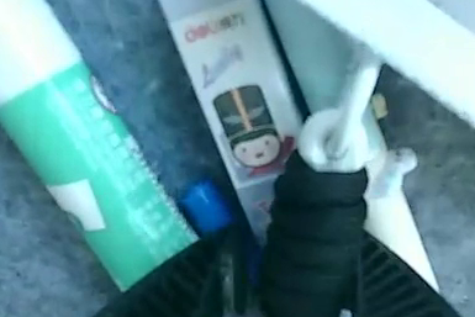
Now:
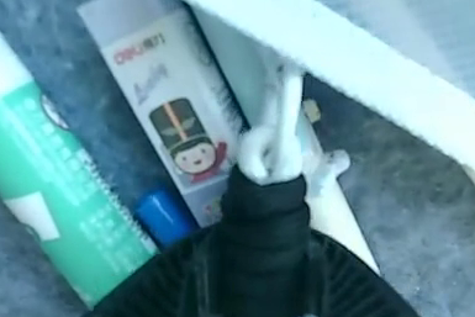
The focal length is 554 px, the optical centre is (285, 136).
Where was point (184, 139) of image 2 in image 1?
[248, 129]
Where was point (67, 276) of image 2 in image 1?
[108, 268]
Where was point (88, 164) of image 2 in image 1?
[136, 152]
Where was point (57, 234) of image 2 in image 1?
[102, 225]
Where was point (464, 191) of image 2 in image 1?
out of view
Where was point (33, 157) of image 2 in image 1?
[82, 142]
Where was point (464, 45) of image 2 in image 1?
out of view
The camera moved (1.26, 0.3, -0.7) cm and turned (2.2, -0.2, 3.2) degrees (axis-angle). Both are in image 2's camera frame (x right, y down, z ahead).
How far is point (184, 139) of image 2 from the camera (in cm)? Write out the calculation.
In image 1: (248, 129)
Lens distortion: small
Corrected for the turn = (248, 129) rotated by (-2.2, 0.2, -3.2) degrees = (250, 152)
Parallax in x = 250 − 184 = 66 px
Pixels from centre = 250 − 285 = -35 px
Depth = (focal length × move right − pixels from centre × move ahead) ÷ parallax = (554 × 1.26 − (-35) × (-0.7)) ÷ 66 = (698.04 − 24.5) ÷ 66 = 673.54 ÷ 66 = 10.2 cm
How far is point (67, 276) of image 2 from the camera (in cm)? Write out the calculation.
In image 1: (108, 268)
Lens distortion: small
Corrected for the turn = (108, 268) rotated by (-2.2, 0.2, -3.2) degrees = (117, 300)
Parallax in x = 117 − 67 = 50 px
Pixels from centre = 117 − 285 = -168 px
Depth = (focal length × move right − pixels from centre × move ahead) ÷ parallax = (554 × 1.26 − (-168) × (-0.7)) ÷ 50 = (698.04 − 117.6) ÷ 50 = 580.44 ÷ 50 = 11.6 cm
